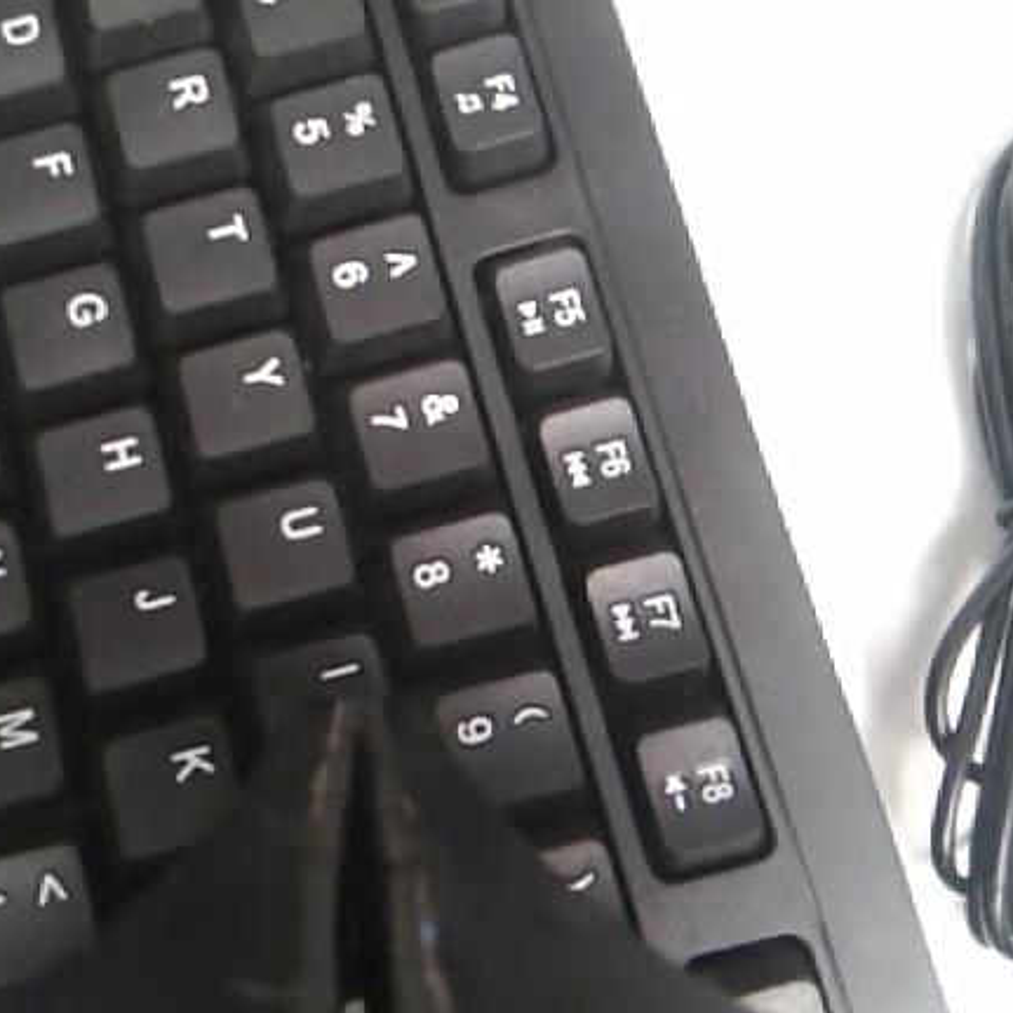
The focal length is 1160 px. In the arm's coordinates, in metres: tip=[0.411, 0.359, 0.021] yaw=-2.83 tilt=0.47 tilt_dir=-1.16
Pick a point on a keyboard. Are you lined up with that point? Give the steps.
Keyboard: at (102, 377)
Going straight down, the gripper lands at: (359, 827)
Offset right in the picture ≈ -0.032 m
Offset up in the picture ≈ 0.052 m
Picture right, in the arm's axes = (cos(yaw), sin(yaw)) = (cos(-2.83), sin(-2.83)) = (-0.952, -0.307)
Picture up, in the arm's axes = (-sin(yaw), cos(yaw)) = (0.307, -0.952)
Move = offset right × picture right + offset up × picture up = -0.032 × (-0.952, -0.307) + 0.052 × (0.307, -0.952) = (0.046, -0.040) m
Target = tip + move = (0.411, 0.359) + (0.046, -0.040) = (0.457, 0.319) m
Length of the move = √(0.046² + (-0.040)²) = 0.061 m
Lined up (within 0.02 m)? 0.061 ≥ 0.02, so no
